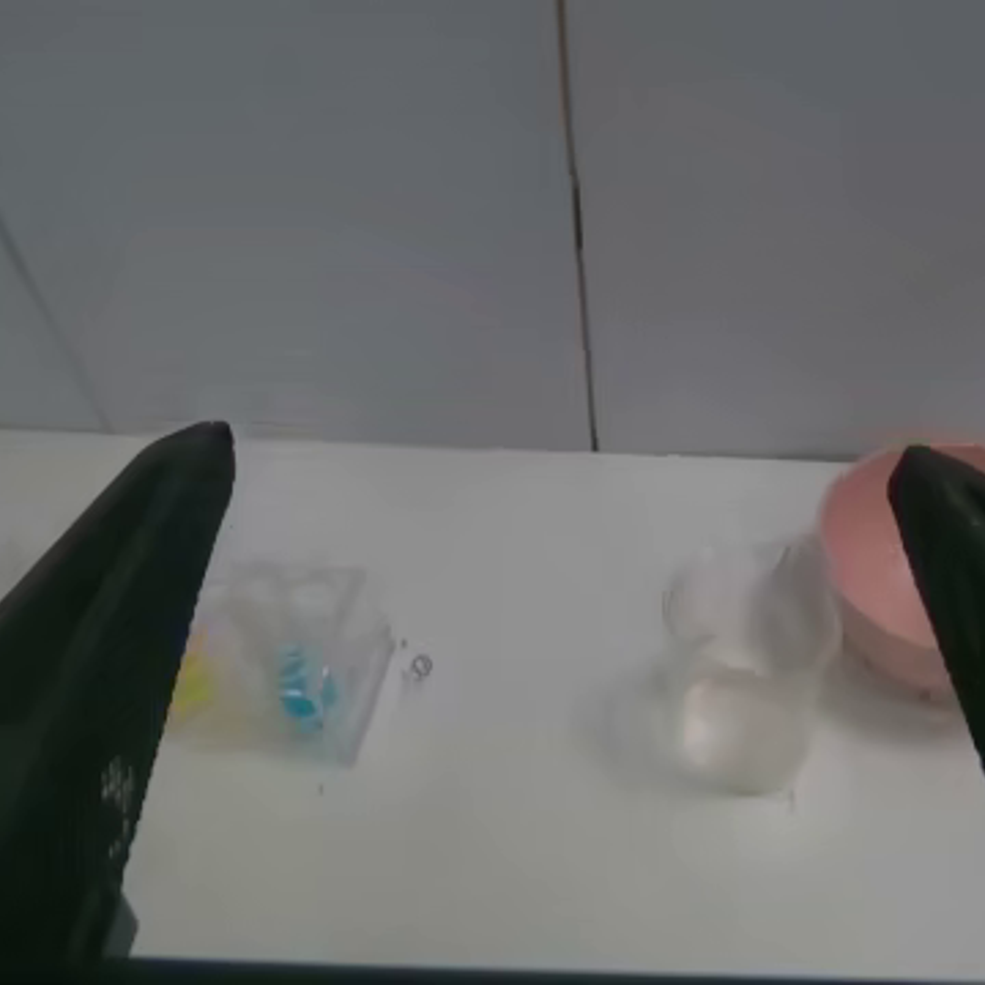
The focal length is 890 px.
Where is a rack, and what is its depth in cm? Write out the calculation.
Pixel: (291, 658)
Edge pixels: (271, 754), (302, 565)
Size in the image = sqrt((302 - 271)^2 + (754 - 565)^2) = 192 px
Physical size ≈ 10.9 cm
Depth = focal length * physical size / size in the image = 890 * 10.9 / 192 = 50.5 cm
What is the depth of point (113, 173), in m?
0.55
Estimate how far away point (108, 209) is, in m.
0.57
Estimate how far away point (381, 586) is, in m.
0.57
